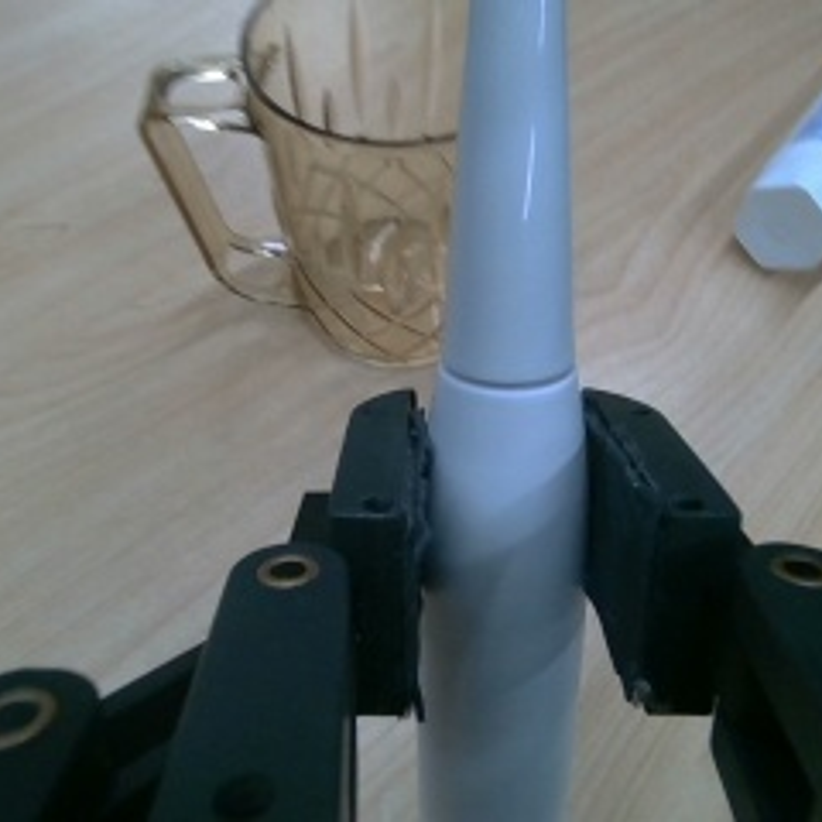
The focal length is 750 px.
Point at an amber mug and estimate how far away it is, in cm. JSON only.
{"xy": [344, 77], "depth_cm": 23.1}
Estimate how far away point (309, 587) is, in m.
0.068
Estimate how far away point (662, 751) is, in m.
0.201
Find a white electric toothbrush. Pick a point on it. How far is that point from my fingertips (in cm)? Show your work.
Where the fingertips would meet: pixel (485, 460), depth ≈ 11.4 cm
White electric toothbrush: pixel (508, 470), depth ≈ 9.0 cm
Forward = object depth - fingertip depth = 9.0 - 11.4 = -2.4 cm
Right of the fingertips ≈ 0.1 cm
Down from the fingertips ≈ 0.0 cm
Total distance = sqrt(forward^2 + right^2 + down^2) = sqrt((-2.4)^2 + 0.1^2 + 0.0^2) = 2.4 cm
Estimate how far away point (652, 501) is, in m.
0.077
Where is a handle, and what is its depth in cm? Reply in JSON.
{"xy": [220, 241], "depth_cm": 24.4}
